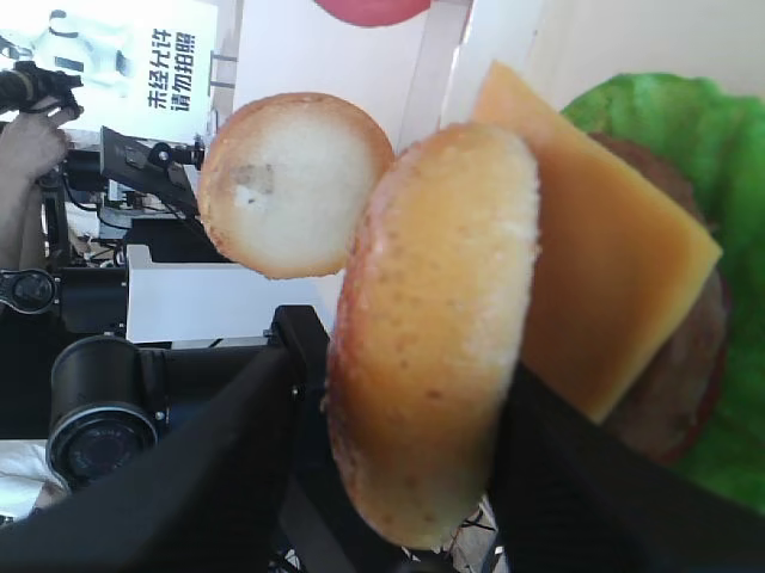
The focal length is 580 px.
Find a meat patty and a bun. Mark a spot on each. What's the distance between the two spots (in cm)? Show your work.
Meat patty: at (654, 418), depth ≈ 11.8 cm
Bun: at (295, 161), depth ≈ 27.0 cm
Difference across the image ≈ 12.4 cm
Depth difference = 27.0 − 11.8 = 15.2 cm
Total distance = √(difference across the image² + depth difference²) = √(12.4² + 15.2²) = 19.6 cm
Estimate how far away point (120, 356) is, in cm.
40.7
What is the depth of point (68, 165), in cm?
135.8
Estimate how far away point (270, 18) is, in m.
0.522
